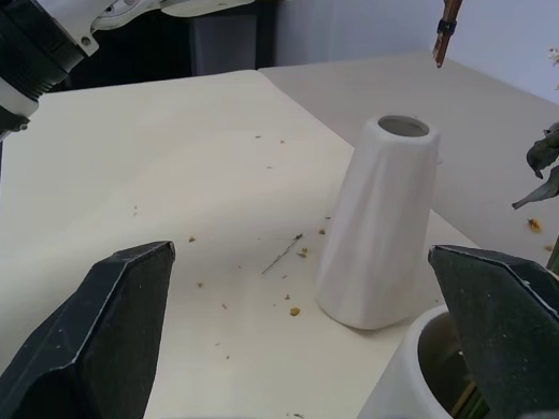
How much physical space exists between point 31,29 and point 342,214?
0.20 metres

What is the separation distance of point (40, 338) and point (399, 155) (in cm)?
21.3

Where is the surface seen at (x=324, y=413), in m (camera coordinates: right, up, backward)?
(0.027, -0.125, -0.257)

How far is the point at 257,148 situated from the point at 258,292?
23.7cm

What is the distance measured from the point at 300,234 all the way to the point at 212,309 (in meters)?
0.12

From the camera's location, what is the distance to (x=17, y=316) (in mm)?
295

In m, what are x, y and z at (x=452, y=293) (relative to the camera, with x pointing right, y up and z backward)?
(0.039, -0.019, -0.096)

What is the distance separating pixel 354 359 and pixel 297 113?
1.348 ft

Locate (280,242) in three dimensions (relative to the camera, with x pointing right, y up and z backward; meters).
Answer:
(0.000, -0.029, -0.381)

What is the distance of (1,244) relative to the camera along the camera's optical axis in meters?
0.35

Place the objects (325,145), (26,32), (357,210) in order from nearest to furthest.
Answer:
(26,32), (357,210), (325,145)

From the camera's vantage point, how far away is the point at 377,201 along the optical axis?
25.5 cm

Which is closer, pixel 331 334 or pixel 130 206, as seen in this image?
pixel 331 334

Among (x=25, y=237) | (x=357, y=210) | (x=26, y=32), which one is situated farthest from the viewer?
(x=25, y=237)

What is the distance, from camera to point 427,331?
0.466 ft

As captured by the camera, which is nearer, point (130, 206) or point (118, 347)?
point (118, 347)

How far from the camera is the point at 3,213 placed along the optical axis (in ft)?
1.27

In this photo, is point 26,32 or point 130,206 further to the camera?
point 130,206

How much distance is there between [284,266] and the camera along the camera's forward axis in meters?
0.36

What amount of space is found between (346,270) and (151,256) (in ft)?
0.70

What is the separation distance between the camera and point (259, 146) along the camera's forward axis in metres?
0.53

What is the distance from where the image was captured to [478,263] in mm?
85

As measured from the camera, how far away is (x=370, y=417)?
15.6 cm
